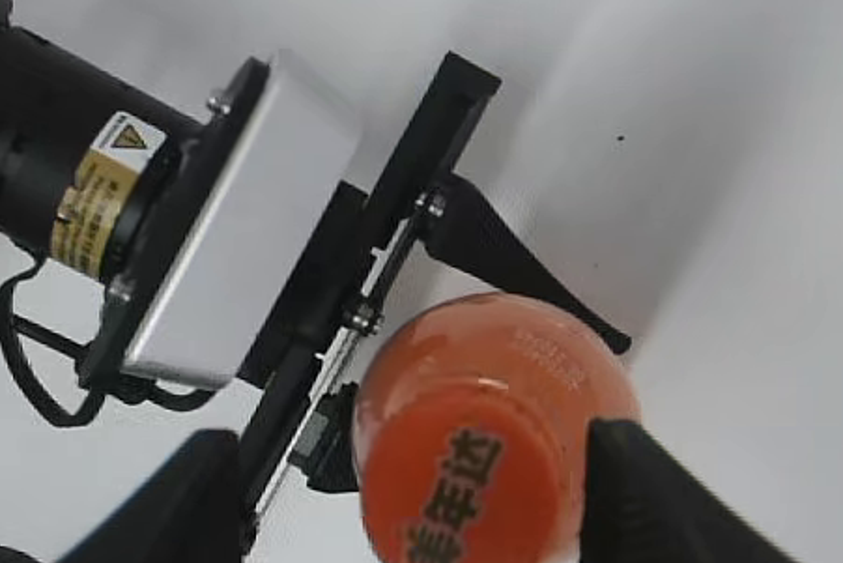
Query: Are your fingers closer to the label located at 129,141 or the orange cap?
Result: The orange cap.
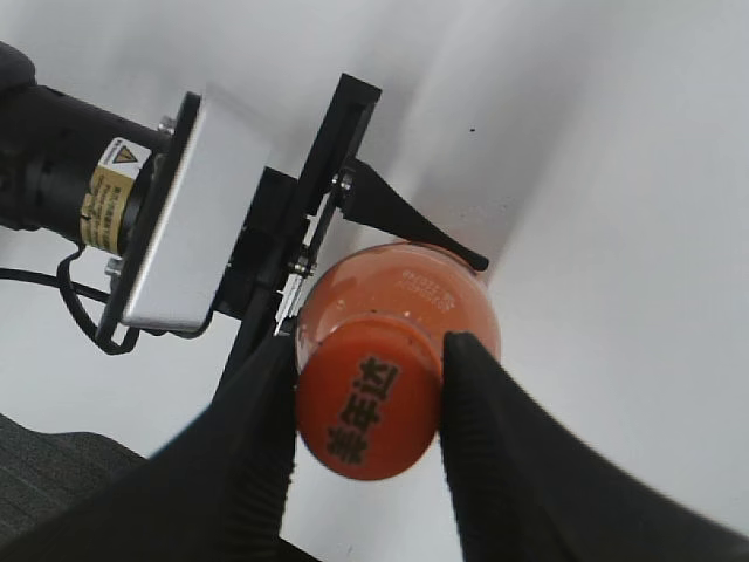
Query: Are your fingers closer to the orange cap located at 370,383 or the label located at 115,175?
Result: The orange cap.
